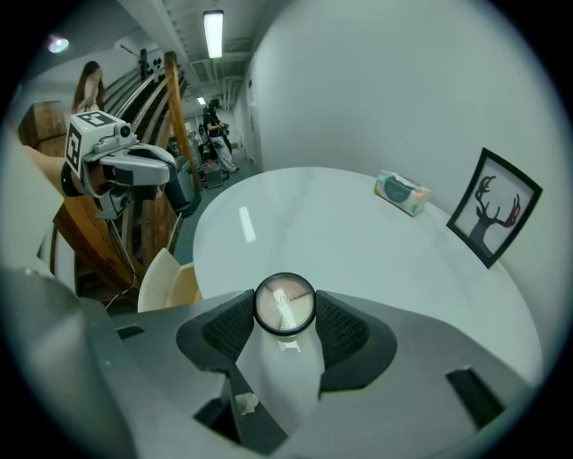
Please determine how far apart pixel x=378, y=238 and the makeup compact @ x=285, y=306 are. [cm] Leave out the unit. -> 19.3
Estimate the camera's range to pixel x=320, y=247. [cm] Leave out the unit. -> 19.2
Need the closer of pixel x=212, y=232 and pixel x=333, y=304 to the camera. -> pixel x=333, y=304
